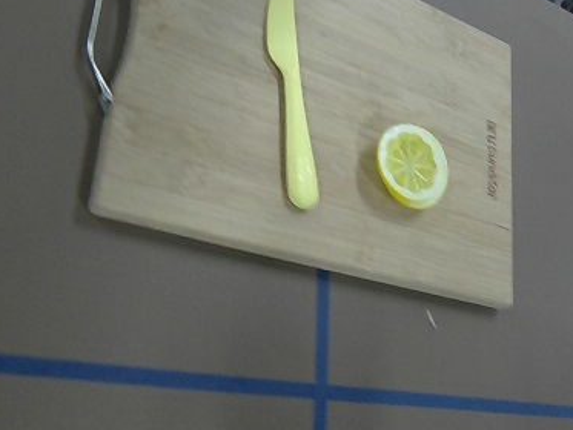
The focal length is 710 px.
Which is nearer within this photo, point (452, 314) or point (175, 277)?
point (175, 277)

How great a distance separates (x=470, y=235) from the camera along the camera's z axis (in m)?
0.554

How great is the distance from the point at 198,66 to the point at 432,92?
200mm

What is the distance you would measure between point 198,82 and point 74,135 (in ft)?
0.278

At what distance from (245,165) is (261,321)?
0.103m

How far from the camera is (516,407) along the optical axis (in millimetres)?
553

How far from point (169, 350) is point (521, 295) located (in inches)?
12.08

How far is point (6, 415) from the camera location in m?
0.387

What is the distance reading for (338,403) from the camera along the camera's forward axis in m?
0.479

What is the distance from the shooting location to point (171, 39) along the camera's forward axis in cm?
46.9

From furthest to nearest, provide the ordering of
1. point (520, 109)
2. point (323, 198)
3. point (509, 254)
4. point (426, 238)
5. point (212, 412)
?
point (520, 109) > point (509, 254) > point (426, 238) > point (323, 198) > point (212, 412)

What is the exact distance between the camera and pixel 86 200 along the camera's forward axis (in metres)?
0.434

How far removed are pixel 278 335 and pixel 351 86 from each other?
19.2 centimetres

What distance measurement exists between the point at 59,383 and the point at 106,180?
0.116m

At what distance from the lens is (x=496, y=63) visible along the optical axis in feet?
2.029

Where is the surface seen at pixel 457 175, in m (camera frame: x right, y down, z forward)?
(0.136, -0.032, 0.563)

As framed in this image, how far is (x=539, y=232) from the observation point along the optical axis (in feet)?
2.019

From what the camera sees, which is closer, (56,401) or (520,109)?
(56,401)

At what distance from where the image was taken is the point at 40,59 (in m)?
0.442

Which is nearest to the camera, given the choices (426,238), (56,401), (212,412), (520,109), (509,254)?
(56,401)

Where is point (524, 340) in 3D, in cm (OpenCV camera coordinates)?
(19.7, 10.4, 57.5)

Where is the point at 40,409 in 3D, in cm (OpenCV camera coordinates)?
(-13.0, 10.4, 39.5)
